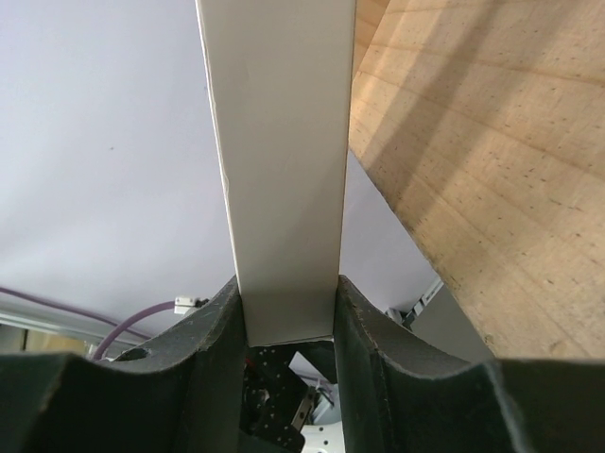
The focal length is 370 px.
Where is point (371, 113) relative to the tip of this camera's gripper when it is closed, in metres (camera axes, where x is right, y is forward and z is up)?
(0.034, 0.015, 0.072)

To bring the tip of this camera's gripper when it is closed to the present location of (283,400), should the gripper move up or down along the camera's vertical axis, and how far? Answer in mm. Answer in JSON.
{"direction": "down", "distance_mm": 137}

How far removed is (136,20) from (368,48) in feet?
1.491

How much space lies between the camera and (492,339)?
0.069m

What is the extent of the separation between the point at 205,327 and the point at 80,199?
0.677m

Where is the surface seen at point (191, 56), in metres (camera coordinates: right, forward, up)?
(-0.163, 0.539, 0.255)

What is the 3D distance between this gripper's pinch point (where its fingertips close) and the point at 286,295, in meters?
0.025

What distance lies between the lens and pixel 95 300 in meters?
0.783

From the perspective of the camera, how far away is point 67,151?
0.602m

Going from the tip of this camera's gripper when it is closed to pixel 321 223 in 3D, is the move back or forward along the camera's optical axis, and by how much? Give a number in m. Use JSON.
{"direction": "back", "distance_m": 0.040}

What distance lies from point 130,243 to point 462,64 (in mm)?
718

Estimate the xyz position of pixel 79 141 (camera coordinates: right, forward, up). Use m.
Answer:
(-0.360, 0.594, 0.144)

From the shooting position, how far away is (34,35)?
50.7 centimetres

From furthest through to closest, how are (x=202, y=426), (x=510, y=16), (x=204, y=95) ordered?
1. (x=204, y=95)
2. (x=510, y=16)
3. (x=202, y=426)

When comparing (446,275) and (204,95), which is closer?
(446,275)

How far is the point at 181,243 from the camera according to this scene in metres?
0.720

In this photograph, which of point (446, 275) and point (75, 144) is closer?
point (446, 275)

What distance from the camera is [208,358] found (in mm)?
73

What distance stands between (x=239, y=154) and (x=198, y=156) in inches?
22.27

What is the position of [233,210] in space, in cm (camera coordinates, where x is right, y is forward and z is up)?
(-1.9, 10.3, 0.5)

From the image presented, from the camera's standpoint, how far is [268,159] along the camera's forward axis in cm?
9.6

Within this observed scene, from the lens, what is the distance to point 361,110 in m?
0.178

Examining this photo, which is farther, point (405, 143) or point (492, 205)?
point (405, 143)

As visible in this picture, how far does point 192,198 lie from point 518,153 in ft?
2.104

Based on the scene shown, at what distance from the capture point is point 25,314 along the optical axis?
72.9cm

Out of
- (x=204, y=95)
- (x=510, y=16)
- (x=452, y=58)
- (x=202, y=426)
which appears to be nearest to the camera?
(x=202, y=426)

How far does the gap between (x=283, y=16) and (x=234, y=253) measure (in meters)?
0.064
